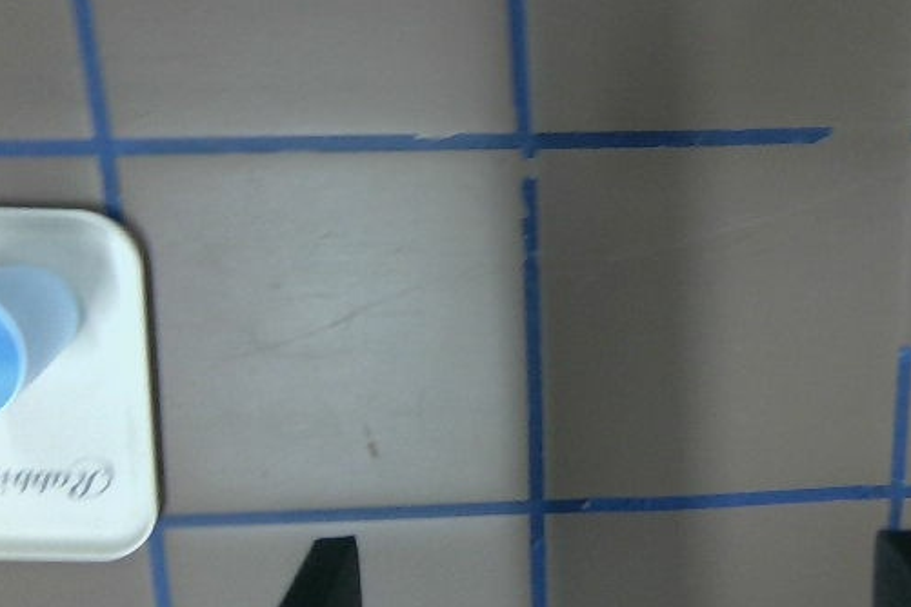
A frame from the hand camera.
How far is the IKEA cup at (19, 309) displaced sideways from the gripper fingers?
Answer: left by 28.4 centimetres
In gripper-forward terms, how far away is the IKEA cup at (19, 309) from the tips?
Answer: ~26.8 centimetres
